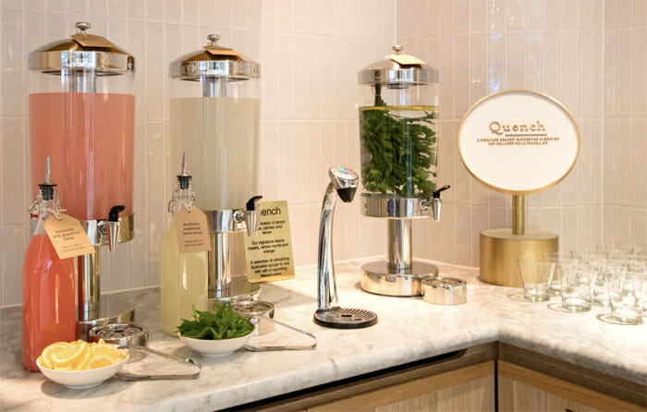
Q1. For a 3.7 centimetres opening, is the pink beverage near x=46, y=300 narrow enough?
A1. no

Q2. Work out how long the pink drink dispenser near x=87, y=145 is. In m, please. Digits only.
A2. 0.545

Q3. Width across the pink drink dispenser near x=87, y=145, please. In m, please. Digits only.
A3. 0.183

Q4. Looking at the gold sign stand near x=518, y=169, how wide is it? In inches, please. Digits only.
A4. 9.3

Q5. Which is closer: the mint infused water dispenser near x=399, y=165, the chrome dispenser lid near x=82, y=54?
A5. chrome dispenser lid

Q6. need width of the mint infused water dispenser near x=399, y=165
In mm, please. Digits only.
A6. 162

